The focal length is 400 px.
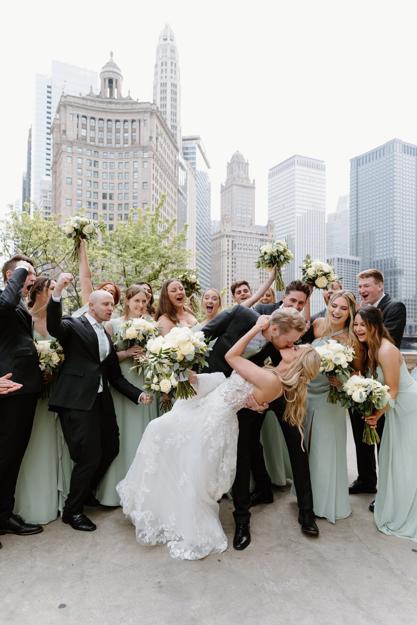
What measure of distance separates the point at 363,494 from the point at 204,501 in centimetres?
251

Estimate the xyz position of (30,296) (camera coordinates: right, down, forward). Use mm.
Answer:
(-1958, -182, 4379)

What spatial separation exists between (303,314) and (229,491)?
2.54 metres

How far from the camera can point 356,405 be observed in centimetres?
393

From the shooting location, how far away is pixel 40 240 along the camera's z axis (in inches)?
870

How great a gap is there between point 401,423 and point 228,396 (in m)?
1.86

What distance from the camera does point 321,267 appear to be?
17.3ft

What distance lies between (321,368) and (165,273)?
2347 centimetres

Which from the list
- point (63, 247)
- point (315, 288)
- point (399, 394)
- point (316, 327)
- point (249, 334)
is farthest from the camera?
point (63, 247)

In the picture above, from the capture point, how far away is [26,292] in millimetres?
4109

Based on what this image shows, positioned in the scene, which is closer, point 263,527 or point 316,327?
point 263,527

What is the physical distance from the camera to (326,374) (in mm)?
4184

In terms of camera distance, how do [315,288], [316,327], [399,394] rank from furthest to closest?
1. [315,288]
2. [316,327]
3. [399,394]

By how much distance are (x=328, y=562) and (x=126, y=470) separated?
2.26m

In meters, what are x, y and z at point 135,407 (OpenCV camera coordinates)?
(-0.85, 1.10, 4.60)

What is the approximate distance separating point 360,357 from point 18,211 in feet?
76.8

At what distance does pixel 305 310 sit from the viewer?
5398 mm

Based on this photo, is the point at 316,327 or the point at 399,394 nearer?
the point at 399,394

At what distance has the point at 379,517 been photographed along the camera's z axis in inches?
160

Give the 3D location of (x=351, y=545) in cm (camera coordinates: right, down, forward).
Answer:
(132, 216, 368)

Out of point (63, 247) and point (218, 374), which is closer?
point (218, 374)

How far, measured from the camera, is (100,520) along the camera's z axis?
4.12 m

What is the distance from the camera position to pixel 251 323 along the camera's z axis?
4.00 meters
